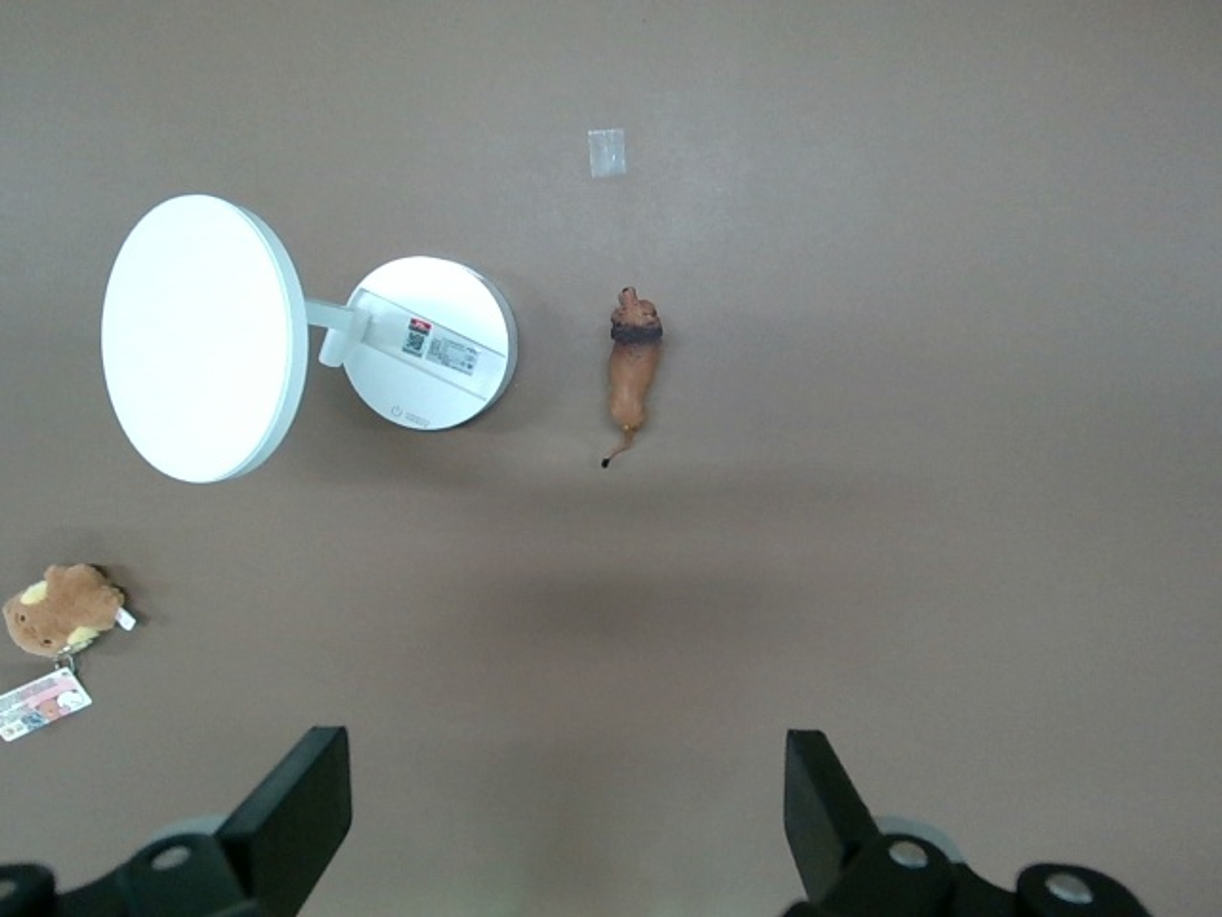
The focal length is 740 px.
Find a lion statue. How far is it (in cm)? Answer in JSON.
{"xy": [632, 373], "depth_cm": 48.9}
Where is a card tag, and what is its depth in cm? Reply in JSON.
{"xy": [42, 703], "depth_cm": 60.4}
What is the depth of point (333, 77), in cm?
50.5
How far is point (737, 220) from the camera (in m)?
0.51
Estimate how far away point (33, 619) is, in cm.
55.5
